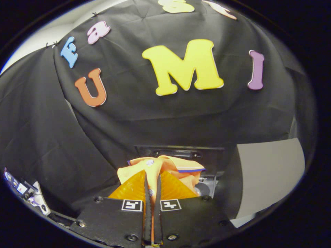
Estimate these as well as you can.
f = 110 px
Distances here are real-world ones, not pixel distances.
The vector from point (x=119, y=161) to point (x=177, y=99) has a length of 0.884 m.
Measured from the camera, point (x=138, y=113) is 0.686 m away.
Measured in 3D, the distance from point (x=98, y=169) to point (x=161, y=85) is 0.982 m.
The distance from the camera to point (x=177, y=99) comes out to 0.586 m.
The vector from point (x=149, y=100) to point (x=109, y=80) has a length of 0.289 m.
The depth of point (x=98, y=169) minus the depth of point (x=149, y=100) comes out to 0.201 m.
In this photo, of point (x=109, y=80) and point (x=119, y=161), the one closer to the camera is point (x=109, y=80).
